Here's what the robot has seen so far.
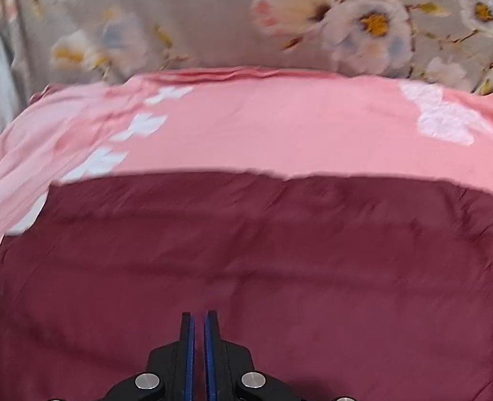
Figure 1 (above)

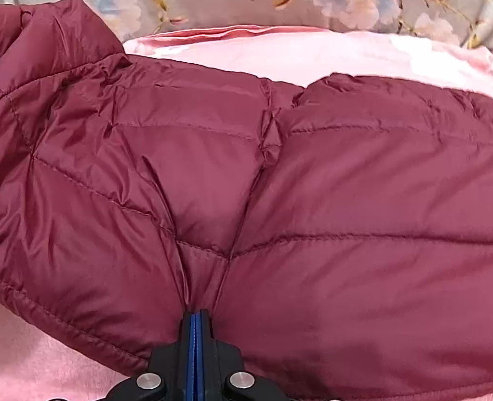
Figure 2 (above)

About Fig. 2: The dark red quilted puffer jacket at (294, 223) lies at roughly 11.6cm from the camera.
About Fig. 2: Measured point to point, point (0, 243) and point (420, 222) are 16.4cm apart.
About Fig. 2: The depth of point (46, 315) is 8.6cm.
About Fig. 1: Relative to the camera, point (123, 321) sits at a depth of 16.2cm.
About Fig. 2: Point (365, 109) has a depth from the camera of 16.2cm.
